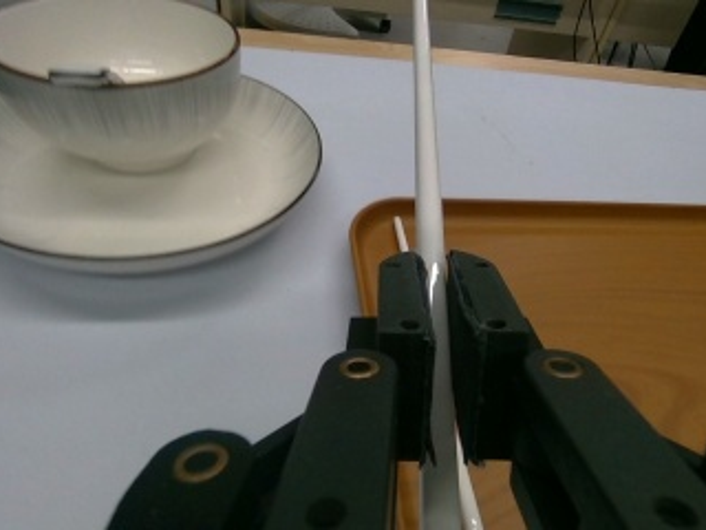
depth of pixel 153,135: 22.7 cm
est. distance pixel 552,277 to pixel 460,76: 25.2 cm
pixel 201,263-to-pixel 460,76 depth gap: 19.3 cm
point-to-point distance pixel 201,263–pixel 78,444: 9.4 cm
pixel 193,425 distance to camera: 18.2 cm
